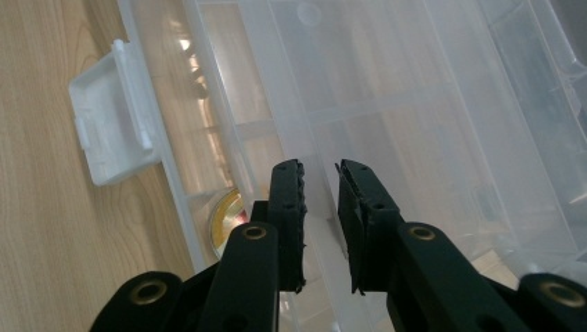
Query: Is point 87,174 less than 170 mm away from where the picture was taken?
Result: no
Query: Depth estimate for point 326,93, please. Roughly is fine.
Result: 177 mm from the camera.
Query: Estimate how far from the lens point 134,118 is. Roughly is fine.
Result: 152 mm.
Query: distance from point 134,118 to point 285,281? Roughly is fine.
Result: Around 119 mm.
